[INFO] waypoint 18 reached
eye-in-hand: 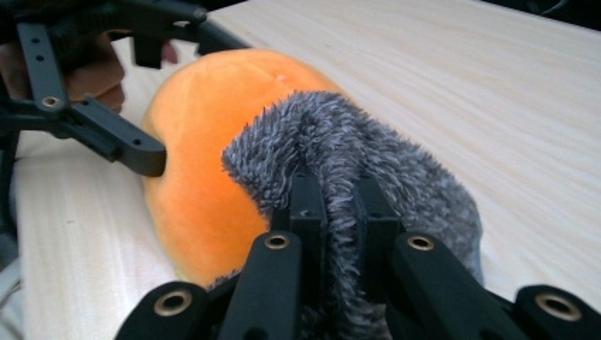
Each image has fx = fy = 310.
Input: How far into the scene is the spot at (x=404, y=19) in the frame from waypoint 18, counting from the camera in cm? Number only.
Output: 42.9
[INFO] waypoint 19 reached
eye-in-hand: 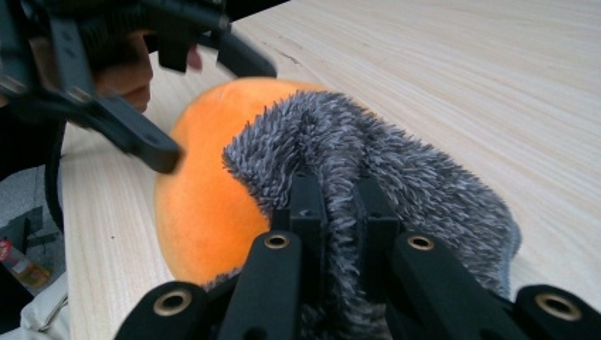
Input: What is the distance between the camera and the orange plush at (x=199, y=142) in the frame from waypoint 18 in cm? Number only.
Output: 13.8
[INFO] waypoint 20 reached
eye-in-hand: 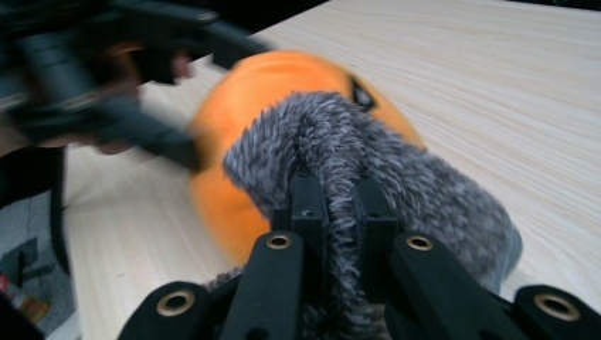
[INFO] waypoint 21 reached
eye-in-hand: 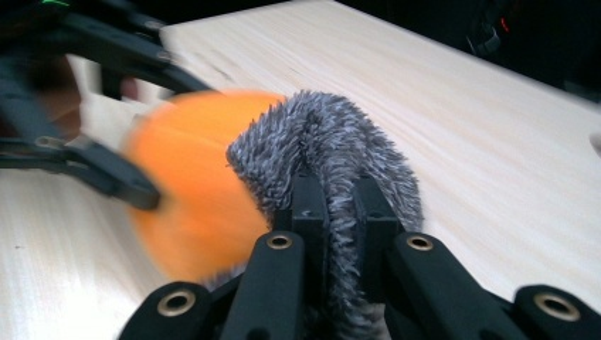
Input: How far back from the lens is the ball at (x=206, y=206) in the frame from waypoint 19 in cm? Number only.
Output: 11.1
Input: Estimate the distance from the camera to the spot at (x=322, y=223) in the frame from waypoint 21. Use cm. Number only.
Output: 7.4
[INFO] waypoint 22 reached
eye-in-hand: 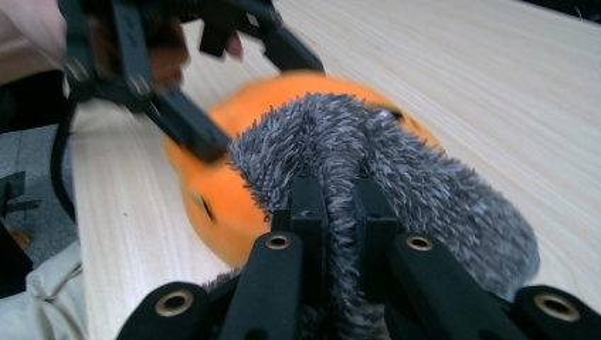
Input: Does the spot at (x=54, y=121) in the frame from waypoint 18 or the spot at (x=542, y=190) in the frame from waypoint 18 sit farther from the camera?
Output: spot at (x=542, y=190) in the frame from waypoint 18
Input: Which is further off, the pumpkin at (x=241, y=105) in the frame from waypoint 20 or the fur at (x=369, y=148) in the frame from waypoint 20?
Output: pumpkin
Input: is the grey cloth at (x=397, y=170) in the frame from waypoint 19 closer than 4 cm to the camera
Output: No.
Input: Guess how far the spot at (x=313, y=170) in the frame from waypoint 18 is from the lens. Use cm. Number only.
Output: 10.2
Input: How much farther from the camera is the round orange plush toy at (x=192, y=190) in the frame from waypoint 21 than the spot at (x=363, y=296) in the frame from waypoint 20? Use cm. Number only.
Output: 4.6
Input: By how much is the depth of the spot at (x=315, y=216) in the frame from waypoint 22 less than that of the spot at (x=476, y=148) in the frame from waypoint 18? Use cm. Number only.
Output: 17.1
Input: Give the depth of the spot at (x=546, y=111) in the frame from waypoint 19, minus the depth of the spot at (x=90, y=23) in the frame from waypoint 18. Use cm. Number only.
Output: 7.1
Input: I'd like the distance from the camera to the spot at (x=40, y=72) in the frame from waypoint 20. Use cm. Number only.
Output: 12.9
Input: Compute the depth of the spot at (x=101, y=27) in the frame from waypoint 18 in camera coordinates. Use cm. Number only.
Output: 17.2
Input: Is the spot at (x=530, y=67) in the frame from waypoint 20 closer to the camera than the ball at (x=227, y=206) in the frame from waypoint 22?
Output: No.
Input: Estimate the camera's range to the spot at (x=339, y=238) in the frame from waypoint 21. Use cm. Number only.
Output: 8.3
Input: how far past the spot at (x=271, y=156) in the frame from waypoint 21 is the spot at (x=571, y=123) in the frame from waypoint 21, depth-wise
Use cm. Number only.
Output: 24.0
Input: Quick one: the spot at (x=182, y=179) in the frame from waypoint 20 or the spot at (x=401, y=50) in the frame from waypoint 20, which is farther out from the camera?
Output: spot at (x=401, y=50) in the frame from waypoint 20
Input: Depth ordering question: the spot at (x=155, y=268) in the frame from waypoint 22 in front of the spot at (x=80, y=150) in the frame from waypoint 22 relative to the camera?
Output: Yes.
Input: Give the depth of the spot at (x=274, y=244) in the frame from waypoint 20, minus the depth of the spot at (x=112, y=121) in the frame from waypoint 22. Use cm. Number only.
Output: -23.6
